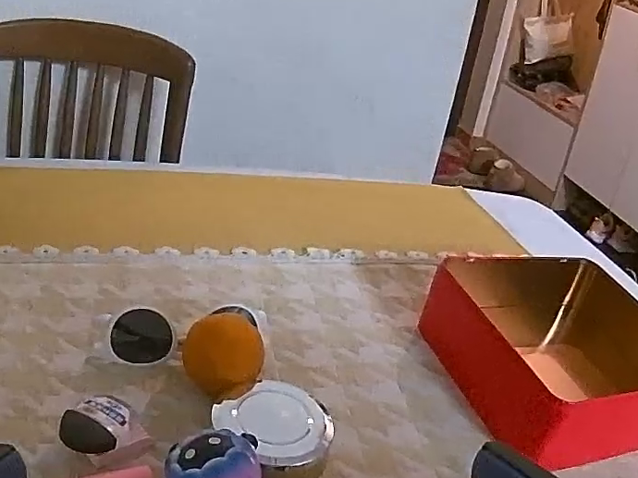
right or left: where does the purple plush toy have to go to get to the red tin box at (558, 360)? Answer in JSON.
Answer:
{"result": "right"}
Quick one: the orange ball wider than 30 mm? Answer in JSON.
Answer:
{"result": true}
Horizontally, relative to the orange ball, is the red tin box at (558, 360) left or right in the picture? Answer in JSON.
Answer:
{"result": "right"}
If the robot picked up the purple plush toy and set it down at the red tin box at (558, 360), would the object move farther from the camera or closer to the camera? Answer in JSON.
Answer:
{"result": "farther"}
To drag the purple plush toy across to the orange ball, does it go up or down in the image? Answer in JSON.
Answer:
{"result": "up"}
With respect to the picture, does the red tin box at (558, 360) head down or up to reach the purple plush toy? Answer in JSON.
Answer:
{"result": "down"}
